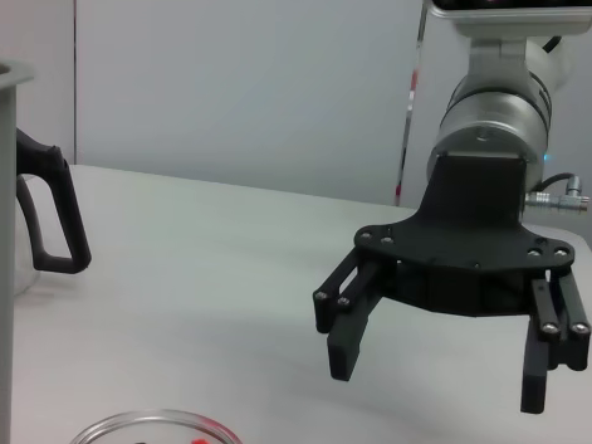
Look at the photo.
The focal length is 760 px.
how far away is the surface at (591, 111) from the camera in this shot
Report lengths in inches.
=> 34.5 inches
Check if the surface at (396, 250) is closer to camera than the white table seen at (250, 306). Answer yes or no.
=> yes
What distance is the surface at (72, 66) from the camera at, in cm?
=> 91.1 centimeters
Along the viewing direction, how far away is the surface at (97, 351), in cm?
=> 48.6 centimeters
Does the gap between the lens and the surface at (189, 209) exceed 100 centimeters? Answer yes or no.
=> no
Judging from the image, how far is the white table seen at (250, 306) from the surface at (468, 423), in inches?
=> 7.3 inches
